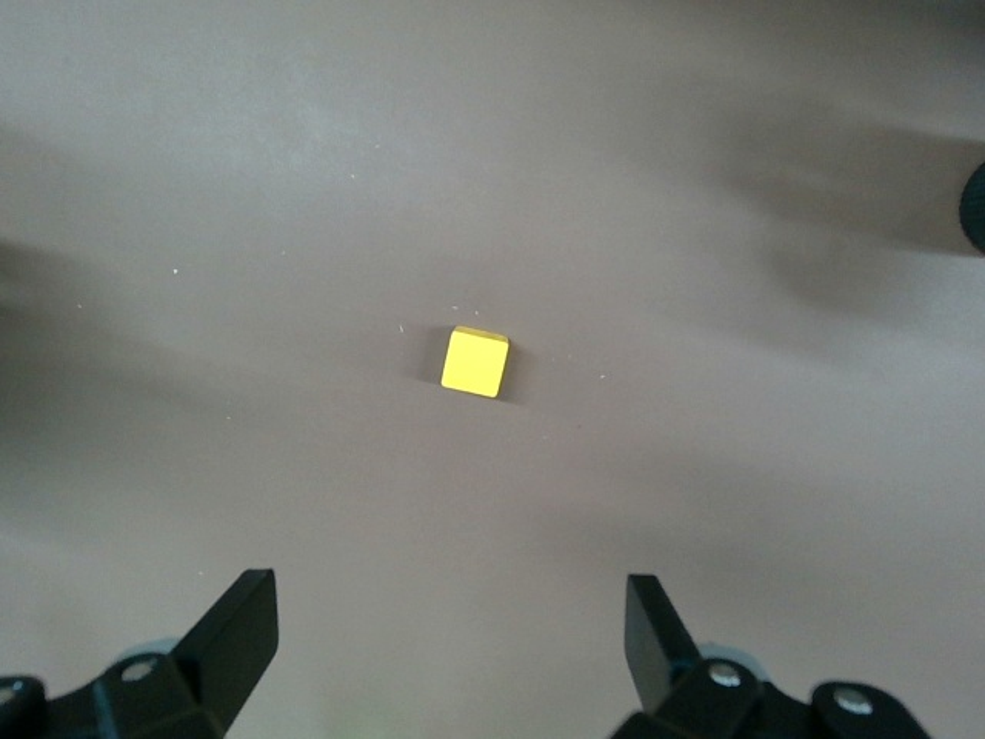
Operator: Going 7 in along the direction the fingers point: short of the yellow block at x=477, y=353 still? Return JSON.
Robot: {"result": true}
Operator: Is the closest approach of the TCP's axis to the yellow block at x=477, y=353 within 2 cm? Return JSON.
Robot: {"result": false}
